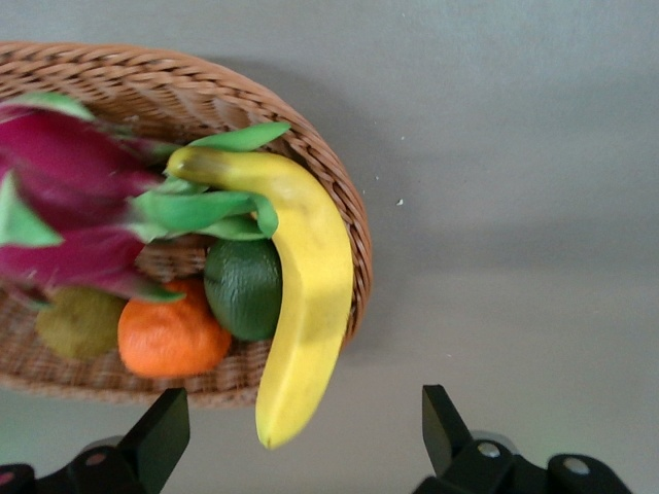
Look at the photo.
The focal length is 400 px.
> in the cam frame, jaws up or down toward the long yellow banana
In image space, the end effector points at the long yellow banana after moving up.
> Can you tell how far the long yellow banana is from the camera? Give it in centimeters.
The depth of the long yellow banana is 20.5 centimetres.
